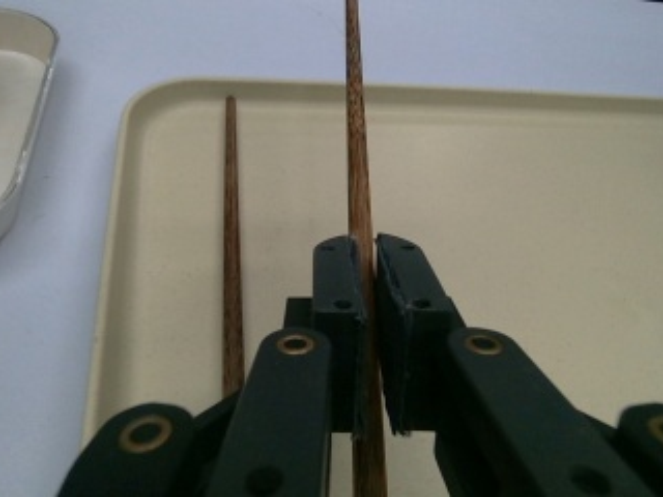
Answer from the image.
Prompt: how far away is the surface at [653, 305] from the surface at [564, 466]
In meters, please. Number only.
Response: 0.17

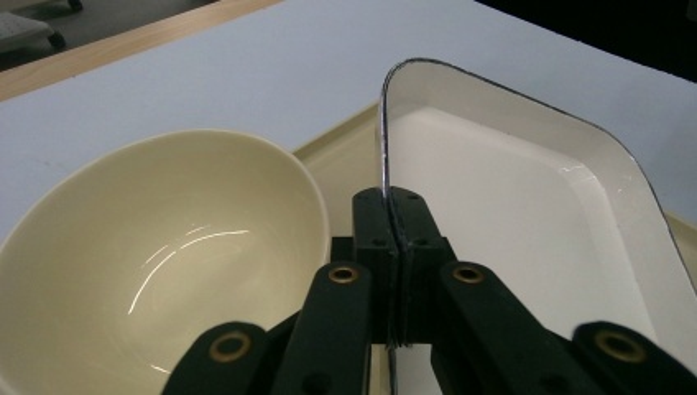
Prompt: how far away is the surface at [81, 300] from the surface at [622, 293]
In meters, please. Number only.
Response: 0.27

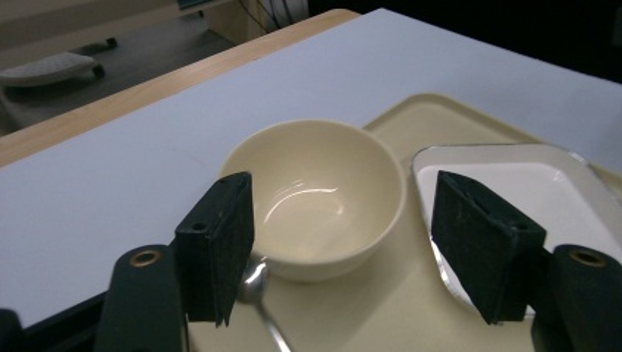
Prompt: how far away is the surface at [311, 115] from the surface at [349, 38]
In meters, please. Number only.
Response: 0.20

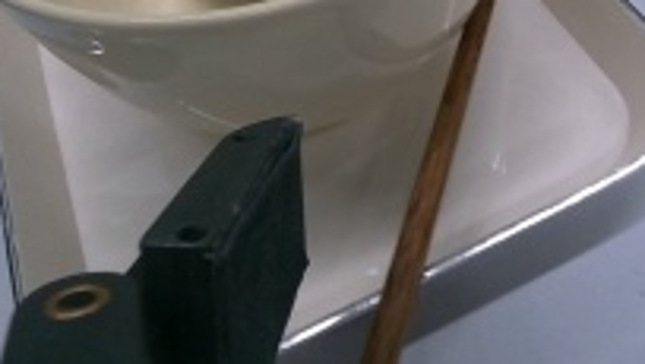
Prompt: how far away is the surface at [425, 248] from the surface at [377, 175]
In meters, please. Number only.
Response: 0.04

